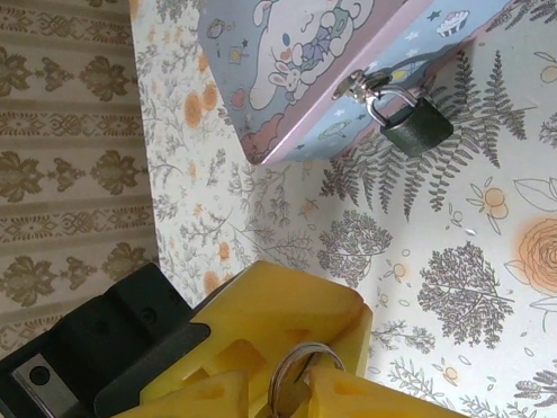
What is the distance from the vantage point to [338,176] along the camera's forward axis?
1.097ft

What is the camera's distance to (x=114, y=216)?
66.0 cm

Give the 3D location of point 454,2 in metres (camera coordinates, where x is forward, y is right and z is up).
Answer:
(0.209, 0.082, 0.096)

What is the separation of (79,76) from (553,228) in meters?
0.636

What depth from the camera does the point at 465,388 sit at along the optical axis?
26.7 centimetres

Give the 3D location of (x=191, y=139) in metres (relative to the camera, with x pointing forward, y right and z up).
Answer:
(0.507, -0.100, 0.080)

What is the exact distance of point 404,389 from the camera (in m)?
0.304

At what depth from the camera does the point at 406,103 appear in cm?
25.2

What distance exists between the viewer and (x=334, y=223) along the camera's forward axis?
1.122 feet

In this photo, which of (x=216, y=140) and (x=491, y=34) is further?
(x=216, y=140)

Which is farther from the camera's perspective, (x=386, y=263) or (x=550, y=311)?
(x=386, y=263)

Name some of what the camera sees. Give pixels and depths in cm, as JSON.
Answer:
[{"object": "desk", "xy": [540, 348], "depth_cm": 23.2}, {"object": "blue tin", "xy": [338, 44], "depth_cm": 22.5}]

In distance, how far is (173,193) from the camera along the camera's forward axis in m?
0.556

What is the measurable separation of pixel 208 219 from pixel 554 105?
0.356 m

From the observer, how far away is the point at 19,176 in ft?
1.921

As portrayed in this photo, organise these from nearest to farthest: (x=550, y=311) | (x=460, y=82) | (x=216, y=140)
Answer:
(x=550, y=311) < (x=460, y=82) < (x=216, y=140)

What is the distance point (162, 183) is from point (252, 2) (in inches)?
13.70

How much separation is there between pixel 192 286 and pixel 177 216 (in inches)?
3.56
